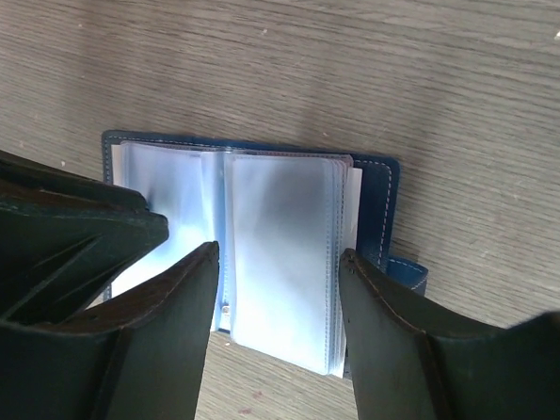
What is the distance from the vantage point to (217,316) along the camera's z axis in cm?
19.0

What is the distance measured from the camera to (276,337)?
0.584 feet

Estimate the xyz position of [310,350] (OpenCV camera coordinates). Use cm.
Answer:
(1.4, 6.6, 17.3)

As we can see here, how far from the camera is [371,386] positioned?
0.09m

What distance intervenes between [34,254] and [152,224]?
1.94 inches

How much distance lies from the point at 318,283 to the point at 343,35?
105 millimetres

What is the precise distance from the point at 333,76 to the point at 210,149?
6.7 cm

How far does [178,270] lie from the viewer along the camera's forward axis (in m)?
0.11

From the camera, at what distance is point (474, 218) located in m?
0.15

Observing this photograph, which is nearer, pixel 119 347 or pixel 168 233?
pixel 119 347

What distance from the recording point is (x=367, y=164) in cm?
15.8

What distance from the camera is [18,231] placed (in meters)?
0.12

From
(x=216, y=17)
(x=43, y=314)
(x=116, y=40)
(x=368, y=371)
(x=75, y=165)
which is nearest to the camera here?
(x=368, y=371)

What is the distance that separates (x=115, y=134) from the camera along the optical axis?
7.90 inches

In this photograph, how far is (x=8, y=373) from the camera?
4.1 centimetres

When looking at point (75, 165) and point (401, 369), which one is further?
point (75, 165)

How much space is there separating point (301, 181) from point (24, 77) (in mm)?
183

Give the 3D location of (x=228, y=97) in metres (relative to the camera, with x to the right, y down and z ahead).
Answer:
(-0.025, -0.053, 0.174)

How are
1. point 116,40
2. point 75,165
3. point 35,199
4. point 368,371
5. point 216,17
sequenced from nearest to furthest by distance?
1. point 368,371
2. point 35,199
3. point 216,17
4. point 116,40
5. point 75,165

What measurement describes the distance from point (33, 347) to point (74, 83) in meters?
0.20

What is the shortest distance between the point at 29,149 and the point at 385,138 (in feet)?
0.69

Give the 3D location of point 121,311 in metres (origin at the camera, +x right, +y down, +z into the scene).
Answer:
(-0.035, 0.022, 0.081)

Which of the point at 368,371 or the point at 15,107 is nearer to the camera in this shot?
the point at 368,371
